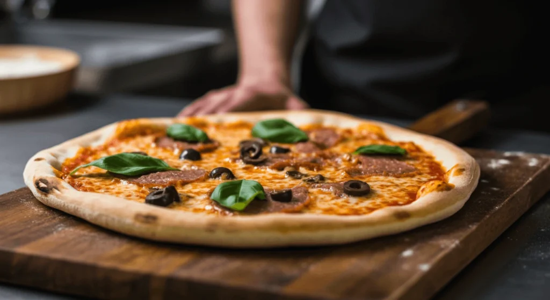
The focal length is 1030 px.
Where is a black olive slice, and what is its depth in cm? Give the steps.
Location: (163, 197)
Opposite edges: (145, 200), (179, 194)
Span in the image = sqrt((179 - 145)**2 + (200 - 194)**2) = 35 px
Actual span ~ 2.2 cm
Distance = focal length * actual span / span in the image = 1030 * 2.2 / 35 = 64.7 cm
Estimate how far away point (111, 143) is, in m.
0.817
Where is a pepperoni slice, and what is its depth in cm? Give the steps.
Location: (166, 177)
Opposite edges: (115, 176), (205, 175)
Span in the image = sqrt((205 - 115)**2 + (176 - 175)**2) = 90 px
Actual span ~ 6.2 cm
Distance = focal length * actual span / span in the image = 1030 * 6.2 / 90 = 71.0 cm
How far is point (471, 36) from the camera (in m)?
1.007
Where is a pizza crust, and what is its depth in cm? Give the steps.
Location: (254, 225)
Opposite edges: (37, 195), (476, 185)
Span in the image = sqrt((476 - 37)**2 + (195 - 185)**2) = 439 px
Actual span ~ 27.1 cm
Distance = focal length * actual span / span in the image = 1030 * 27.1 / 439 = 63.6 cm
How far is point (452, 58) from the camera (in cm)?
101.8
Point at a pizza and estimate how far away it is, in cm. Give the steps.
Location: (254, 179)
Opposite edges: (23, 176), (476, 179)
Span in the image = sqrt((476 - 23)**2 + (179 - 176)**2) = 453 px
Actual span ~ 31.4 cm
Distance = focal length * actual span / span in the image = 1030 * 31.4 / 453 = 71.4 cm
